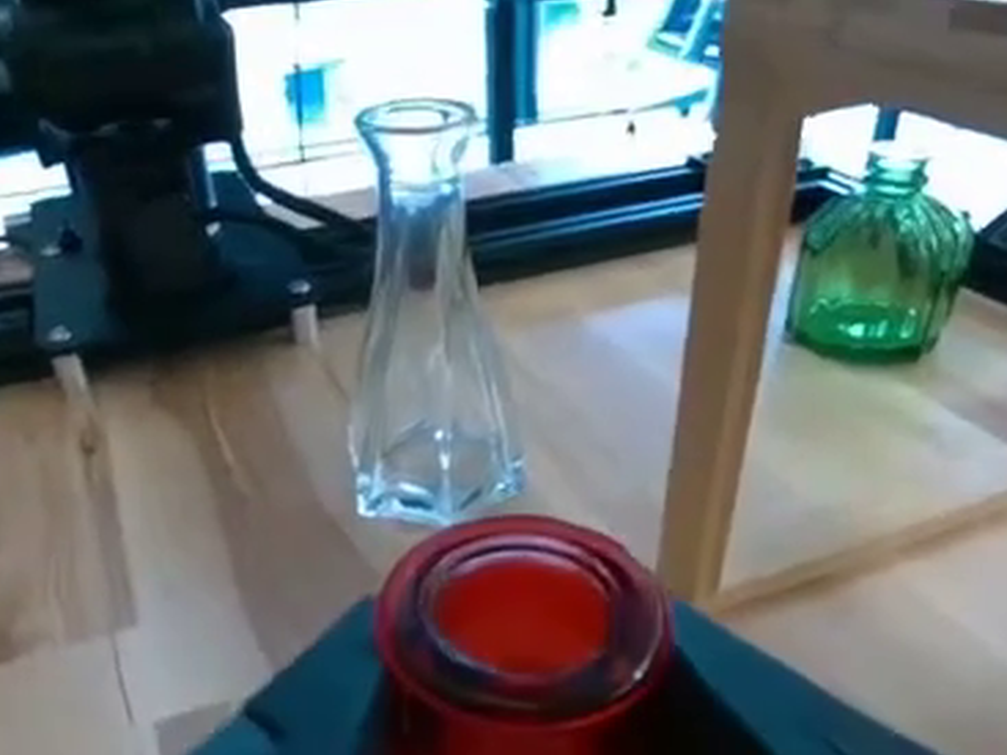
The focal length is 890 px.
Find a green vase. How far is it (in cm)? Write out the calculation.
Location: (884, 259)
Edge pixels: (847, 357), (919, 155)
Span in the image = sqrt((919 - 847)^2 + (357 - 155)^2) = 214 px
Actual span: about 8.7 cm
Depth = focal length * actual span / span in the image = 890 * 8.7 / 214 = 36.2 cm
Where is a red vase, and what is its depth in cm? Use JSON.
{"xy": [525, 635], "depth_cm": 9.6}
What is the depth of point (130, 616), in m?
0.275
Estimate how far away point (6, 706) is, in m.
0.248
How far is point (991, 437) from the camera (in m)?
0.329
